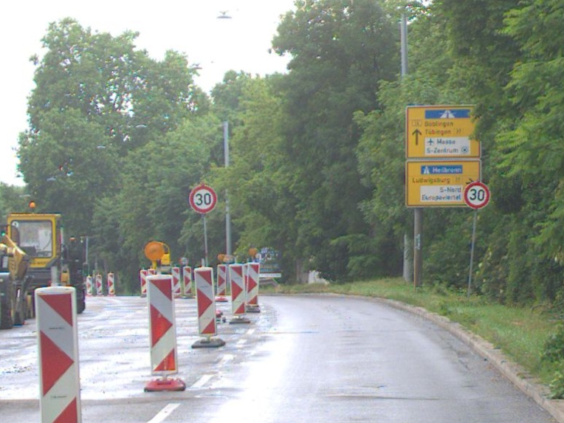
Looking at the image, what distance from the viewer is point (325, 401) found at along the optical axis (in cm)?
2429

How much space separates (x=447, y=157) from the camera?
75.7 m

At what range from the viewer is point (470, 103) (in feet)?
248

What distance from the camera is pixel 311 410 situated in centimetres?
2318
